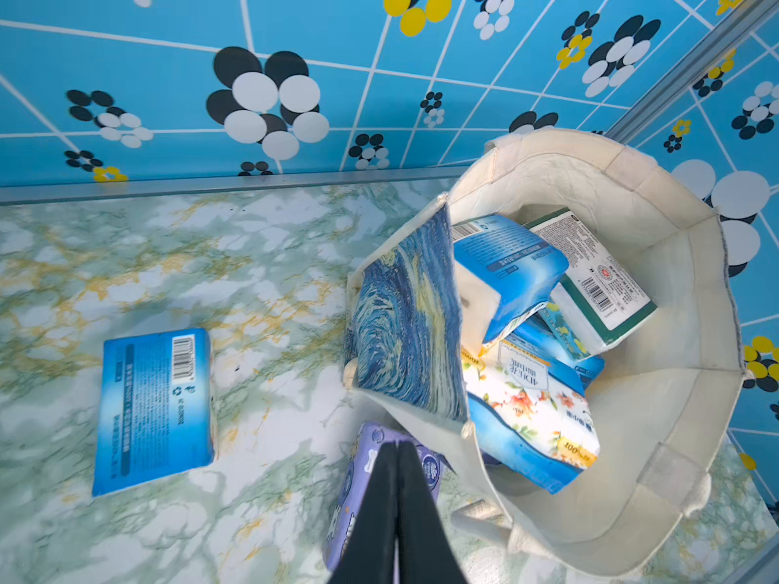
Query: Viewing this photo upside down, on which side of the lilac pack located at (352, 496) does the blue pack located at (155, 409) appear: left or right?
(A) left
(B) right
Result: B
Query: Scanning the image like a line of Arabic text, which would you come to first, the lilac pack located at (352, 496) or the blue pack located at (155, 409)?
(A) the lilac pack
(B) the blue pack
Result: A
